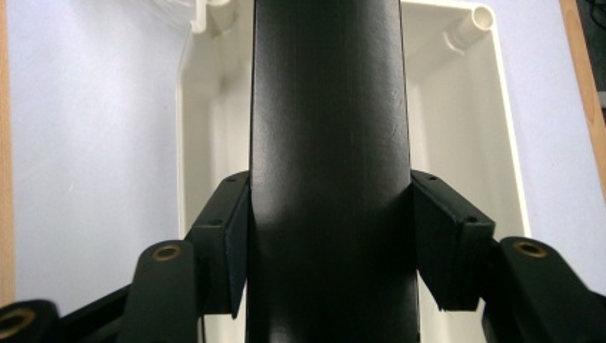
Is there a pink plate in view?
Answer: No, there is no pink plate in view.
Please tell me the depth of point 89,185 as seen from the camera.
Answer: 0.209 metres
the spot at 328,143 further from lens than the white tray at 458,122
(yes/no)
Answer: no
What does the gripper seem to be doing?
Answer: It seems to be holding a long black object over a container, either picking it up or putting it down.
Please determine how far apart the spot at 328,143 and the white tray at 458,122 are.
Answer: 0.189 metres
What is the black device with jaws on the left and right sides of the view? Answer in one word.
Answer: Gripper
